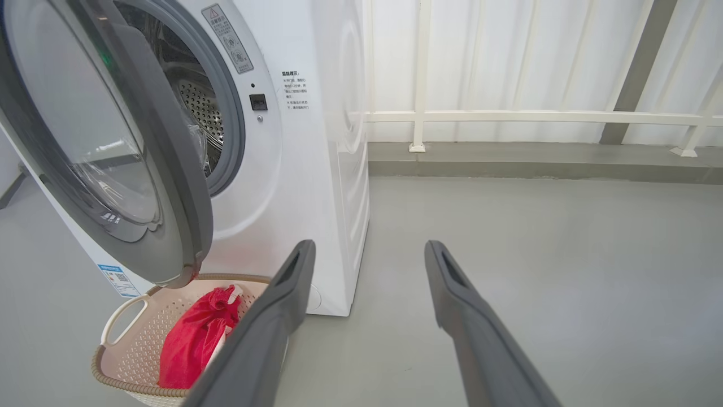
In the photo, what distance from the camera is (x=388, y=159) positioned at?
1.286 meters

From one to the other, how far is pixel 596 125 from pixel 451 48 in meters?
0.811

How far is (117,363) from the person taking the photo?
479mm

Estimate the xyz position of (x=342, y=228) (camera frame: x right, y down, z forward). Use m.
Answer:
(-0.031, 0.004, 0.521)

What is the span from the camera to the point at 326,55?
380 millimetres

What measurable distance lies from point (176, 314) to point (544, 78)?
1608mm

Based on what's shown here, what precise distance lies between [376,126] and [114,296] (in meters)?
1.220

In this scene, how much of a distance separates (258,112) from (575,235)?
3.209 feet

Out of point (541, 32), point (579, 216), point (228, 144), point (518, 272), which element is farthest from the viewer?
point (541, 32)

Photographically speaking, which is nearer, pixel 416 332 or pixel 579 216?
pixel 416 332

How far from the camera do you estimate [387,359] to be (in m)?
0.568

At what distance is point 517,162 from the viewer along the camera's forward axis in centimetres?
118.6

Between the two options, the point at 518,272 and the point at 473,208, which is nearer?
the point at 518,272

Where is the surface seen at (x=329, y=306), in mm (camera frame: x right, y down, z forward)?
(-67, 180, 617)

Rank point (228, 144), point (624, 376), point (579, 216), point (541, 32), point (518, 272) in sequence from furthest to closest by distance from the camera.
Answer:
point (541, 32) > point (579, 216) > point (518, 272) > point (624, 376) > point (228, 144)

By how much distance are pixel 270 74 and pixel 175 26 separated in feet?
0.480

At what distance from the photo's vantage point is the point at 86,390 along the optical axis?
1.769 feet

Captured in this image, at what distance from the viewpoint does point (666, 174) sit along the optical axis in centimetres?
109.8

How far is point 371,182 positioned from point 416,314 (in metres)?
0.732

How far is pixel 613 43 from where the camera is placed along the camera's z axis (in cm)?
110.5

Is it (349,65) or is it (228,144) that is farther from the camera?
(349,65)

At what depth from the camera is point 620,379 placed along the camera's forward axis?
500 millimetres

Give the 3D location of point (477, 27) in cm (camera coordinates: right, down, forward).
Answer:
(49.3, -82.4, 112.5)
